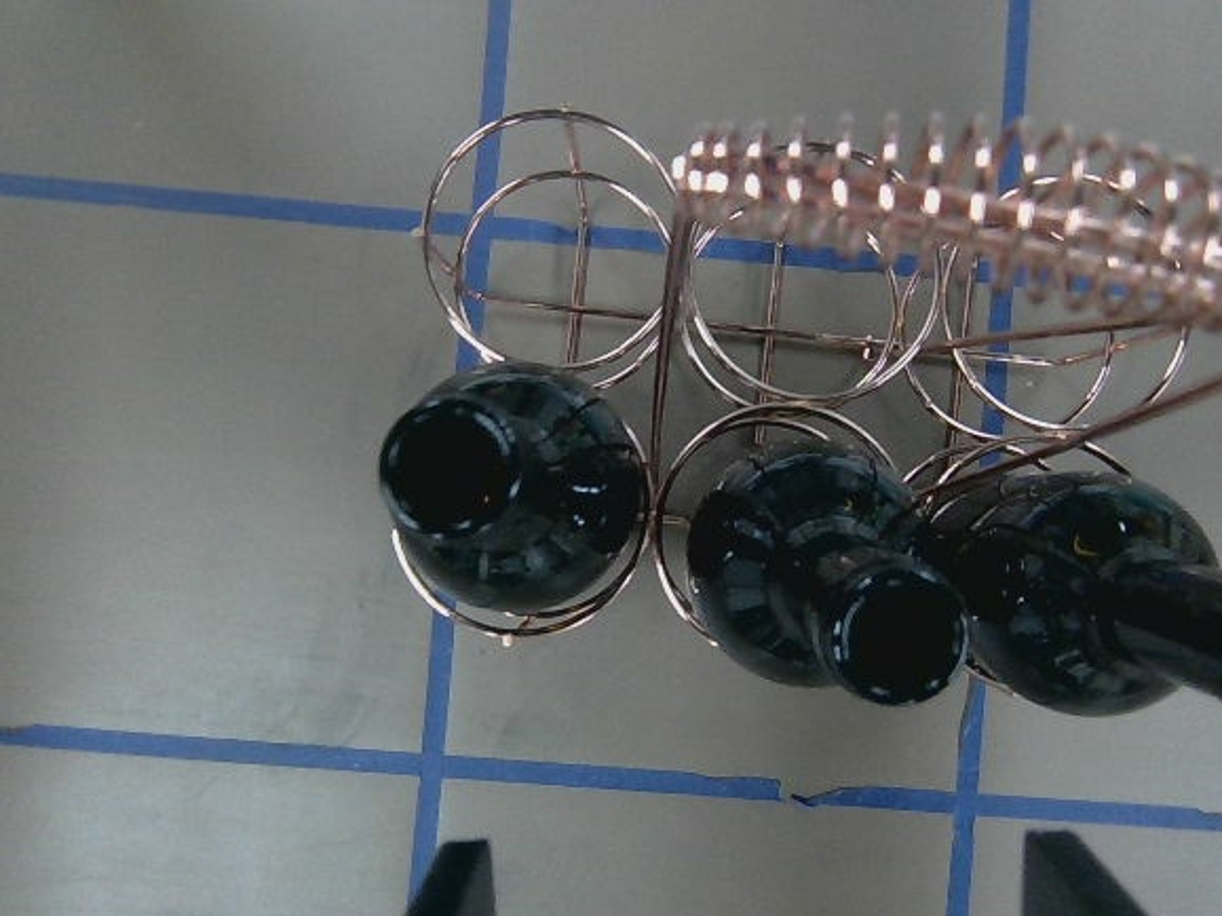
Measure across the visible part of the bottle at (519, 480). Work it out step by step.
Physical size: about 7.1 cm
Edge pixels: (416, 569), (606, 406)
Apparent size = sqrt((606 - 416)^2 + (569 - 406)^2) = 250 px
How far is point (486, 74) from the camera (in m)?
0.43
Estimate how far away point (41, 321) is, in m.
0.43
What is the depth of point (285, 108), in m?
0.43
